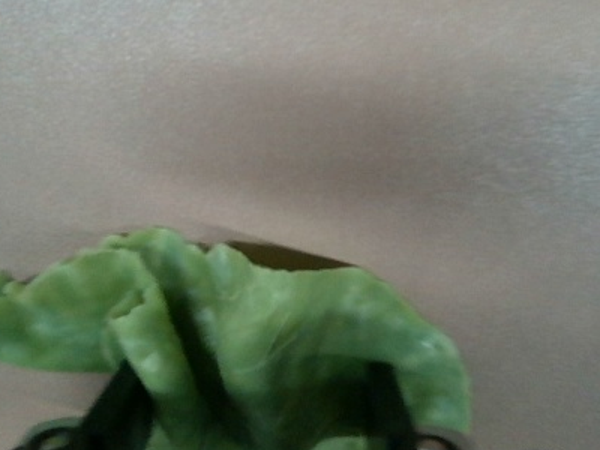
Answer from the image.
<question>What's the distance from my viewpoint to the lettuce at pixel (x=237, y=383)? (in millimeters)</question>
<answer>134</answer>
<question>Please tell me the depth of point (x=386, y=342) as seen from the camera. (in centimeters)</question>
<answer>13.6</answer>
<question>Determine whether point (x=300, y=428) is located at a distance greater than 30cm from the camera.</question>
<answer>No.</answer>
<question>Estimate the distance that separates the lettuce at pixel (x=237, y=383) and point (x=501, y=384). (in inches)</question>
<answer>2.8</answer>
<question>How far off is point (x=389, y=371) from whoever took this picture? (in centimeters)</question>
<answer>14.9</answer>
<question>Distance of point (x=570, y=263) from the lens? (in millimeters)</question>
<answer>146</answer>
